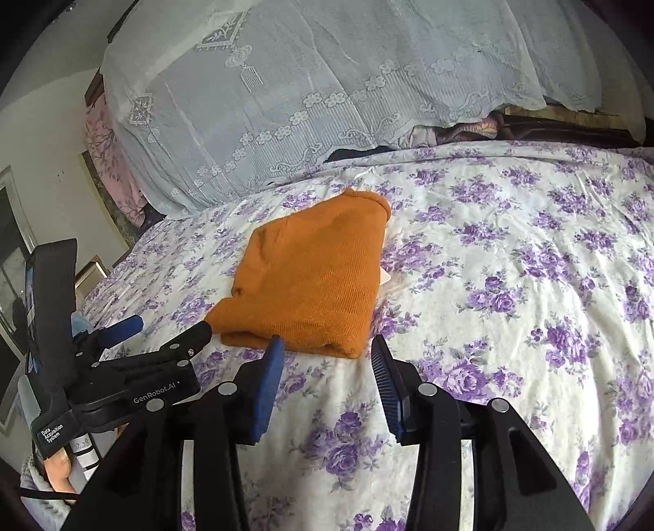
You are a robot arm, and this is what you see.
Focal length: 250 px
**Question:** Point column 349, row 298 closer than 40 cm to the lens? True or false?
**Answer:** True.

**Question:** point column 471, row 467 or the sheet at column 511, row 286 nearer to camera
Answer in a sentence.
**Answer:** In the comparison between point column 471, row 467 and the sheet at column 511, row 286, the closer to the camera is point column 471, row 467.

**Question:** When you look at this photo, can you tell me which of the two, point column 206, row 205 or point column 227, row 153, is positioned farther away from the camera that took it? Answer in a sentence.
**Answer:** Comparing how far point column 206, row 205 and point column 227, row 153 are from the camera, the farther is point column 206, row 205.

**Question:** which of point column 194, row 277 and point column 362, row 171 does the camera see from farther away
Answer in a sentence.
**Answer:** When point column 194, row 277 and point column 362, row 171 are compared by camera distance, the farther is point column 362, row 171.

